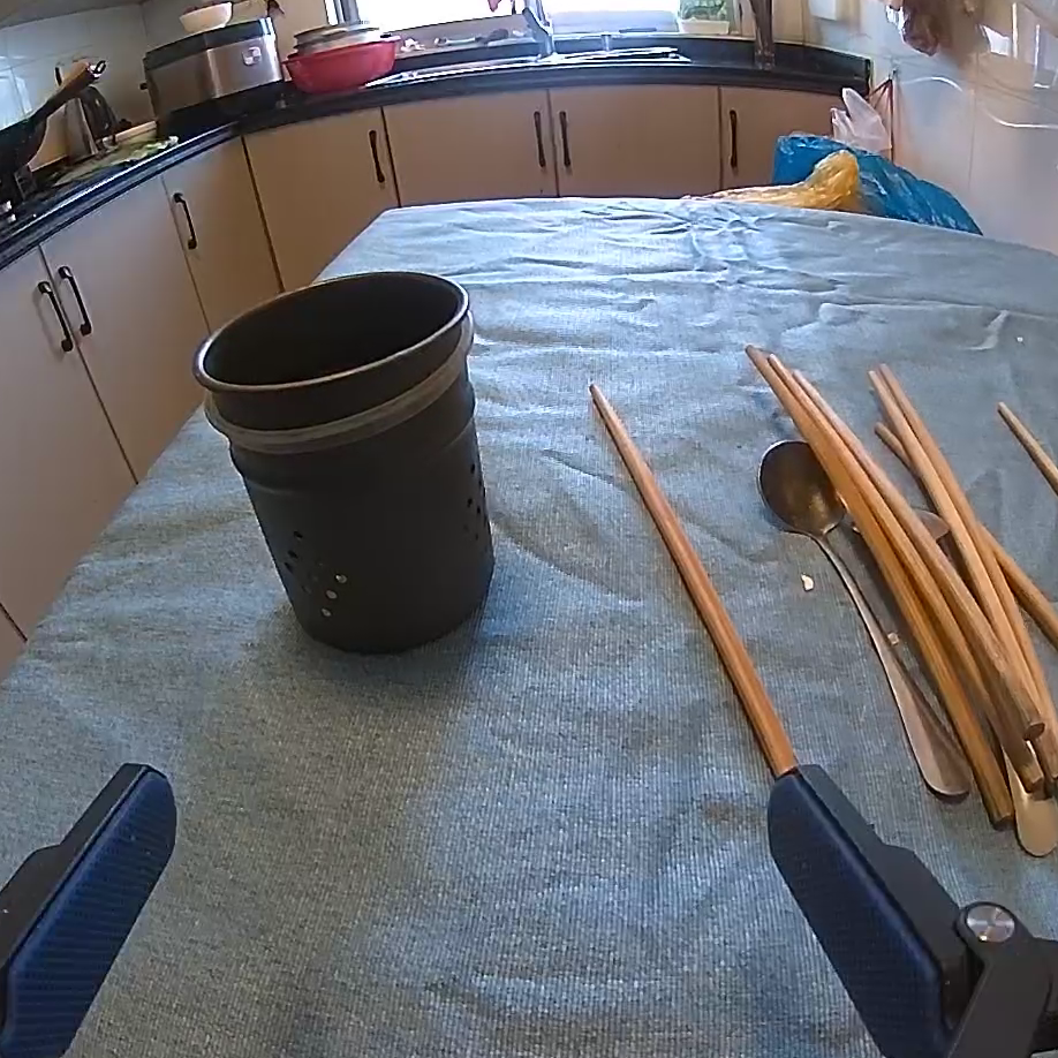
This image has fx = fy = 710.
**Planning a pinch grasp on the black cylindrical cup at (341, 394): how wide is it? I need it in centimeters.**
around 6.9 cm

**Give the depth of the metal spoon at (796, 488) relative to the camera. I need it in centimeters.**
around 25.2 cm

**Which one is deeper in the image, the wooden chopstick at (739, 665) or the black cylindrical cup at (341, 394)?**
the wooden chopstick

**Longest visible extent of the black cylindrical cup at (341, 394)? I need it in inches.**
around 4.9 in

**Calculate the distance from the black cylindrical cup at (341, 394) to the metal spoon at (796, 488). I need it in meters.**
around 0.178 m

